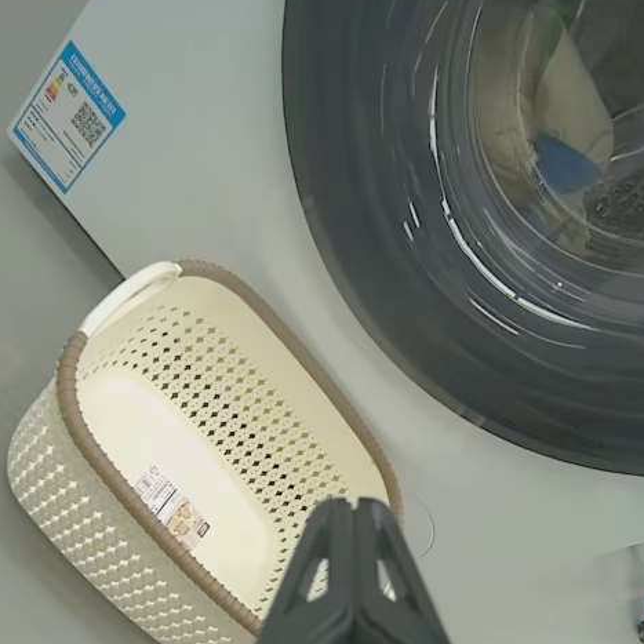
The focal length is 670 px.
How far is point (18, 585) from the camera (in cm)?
46.3
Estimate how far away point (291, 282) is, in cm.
54.0
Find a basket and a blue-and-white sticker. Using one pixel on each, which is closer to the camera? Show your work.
Basket: pixel (193, 435), depth ≈ 61.7 cm
Blue-and-white sticker: pixel (71, 117), depth ≈ 53.8 cm
Comparison: 53.8 < 61.7
Answer: blue-and-white sticker
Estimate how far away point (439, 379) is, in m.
0.489
